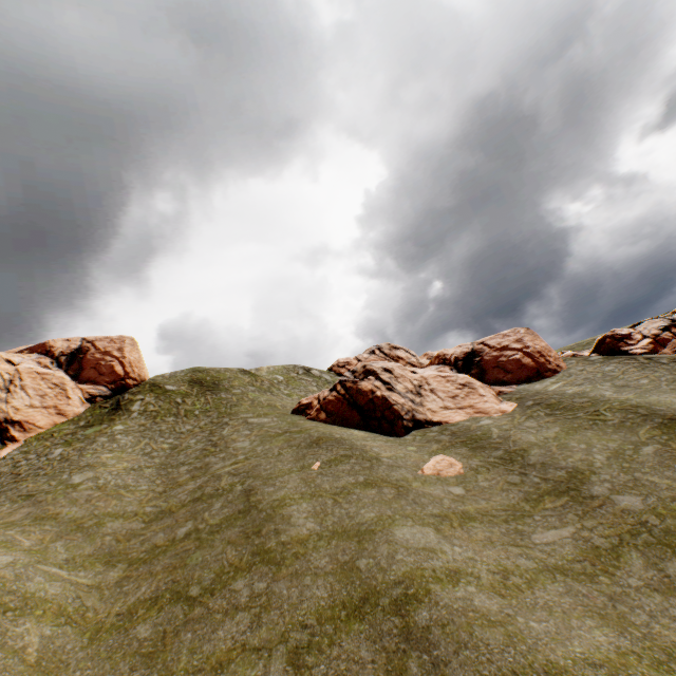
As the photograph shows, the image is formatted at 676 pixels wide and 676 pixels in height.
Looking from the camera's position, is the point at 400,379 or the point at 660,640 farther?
the point at 400,379

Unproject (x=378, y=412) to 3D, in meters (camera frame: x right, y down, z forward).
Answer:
(3.27, 6.00, 27.22)

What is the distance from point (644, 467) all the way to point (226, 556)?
18.1m

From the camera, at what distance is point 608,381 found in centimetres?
2450

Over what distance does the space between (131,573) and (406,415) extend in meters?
18.9

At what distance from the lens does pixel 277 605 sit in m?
10.6

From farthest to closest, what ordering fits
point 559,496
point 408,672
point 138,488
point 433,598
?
1. point 138,488
2. point 559,496
3. point 433,598
4. point 408,672

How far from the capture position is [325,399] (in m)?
30.4

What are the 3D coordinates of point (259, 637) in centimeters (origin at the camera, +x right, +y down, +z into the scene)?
(-229, 870, 982)

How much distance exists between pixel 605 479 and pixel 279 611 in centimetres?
1435

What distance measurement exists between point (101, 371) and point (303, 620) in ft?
139

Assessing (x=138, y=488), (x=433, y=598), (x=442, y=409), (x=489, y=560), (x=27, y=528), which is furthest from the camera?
(x=442, y=409)

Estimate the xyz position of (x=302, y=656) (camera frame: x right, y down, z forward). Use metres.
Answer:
(-0.95, 8.54, 9.06)

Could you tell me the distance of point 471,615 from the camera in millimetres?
9188

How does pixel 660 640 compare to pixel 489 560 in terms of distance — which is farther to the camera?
pixel 489 560

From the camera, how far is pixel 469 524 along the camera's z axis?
13719 millimetres

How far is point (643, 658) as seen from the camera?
26.3 feet

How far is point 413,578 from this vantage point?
10.6 metres

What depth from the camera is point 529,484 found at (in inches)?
625

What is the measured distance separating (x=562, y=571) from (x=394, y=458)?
390 inches

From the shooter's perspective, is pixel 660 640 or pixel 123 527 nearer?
pixel 660 640

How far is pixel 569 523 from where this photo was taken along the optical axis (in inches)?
517

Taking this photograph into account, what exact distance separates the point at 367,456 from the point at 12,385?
37744 mm
